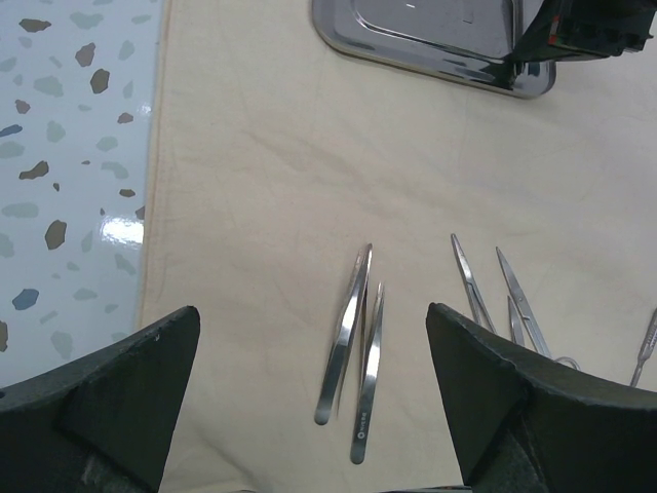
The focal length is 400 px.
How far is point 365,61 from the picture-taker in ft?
1.138

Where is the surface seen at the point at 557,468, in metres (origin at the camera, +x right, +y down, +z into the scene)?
(0.037, 0.037, 0.066)

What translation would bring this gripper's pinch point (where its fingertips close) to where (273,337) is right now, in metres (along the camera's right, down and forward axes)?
(-0.036, 0.038, 0.137)

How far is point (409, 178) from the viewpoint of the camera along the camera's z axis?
335 millimetres

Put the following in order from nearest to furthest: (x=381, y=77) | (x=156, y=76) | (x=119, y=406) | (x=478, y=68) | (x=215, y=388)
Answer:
(x=119, y=406), (x=215, y=388), (x=156, y=76), (x=381, y=77), (x=478, y=68)

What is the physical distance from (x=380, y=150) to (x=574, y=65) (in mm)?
243

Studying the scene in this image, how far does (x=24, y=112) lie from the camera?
27.7 centimetres

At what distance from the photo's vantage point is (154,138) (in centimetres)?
29.3

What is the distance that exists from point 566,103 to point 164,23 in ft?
1.226

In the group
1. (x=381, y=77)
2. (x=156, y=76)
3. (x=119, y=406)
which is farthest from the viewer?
(x=381, y=77)

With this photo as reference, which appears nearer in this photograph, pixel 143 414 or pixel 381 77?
pixel 143 414

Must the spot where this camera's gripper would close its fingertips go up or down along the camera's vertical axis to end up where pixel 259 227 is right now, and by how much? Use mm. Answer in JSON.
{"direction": "up", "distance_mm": 41}

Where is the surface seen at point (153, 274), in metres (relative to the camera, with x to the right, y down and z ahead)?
(-0.125, 0.017, 0.274)

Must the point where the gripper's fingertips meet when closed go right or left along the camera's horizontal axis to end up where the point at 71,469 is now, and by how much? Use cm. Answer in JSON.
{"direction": "left", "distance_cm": 4.2}

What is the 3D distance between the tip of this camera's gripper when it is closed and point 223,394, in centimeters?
15.8

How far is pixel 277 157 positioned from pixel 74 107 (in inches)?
5.87

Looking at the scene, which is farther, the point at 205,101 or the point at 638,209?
the point at 638,209

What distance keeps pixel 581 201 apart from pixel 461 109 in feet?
0.474

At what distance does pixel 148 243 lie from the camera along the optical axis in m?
0.278

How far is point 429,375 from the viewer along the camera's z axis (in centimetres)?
30.8

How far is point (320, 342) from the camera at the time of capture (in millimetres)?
293

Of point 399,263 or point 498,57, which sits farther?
point 498,57

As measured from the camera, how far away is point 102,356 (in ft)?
0.317

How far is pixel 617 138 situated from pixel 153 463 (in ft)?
1.565

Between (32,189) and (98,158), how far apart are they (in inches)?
1.82

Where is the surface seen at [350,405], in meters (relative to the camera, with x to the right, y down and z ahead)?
(0.011, 0.112, 0.290)

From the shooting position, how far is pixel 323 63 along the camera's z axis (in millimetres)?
337
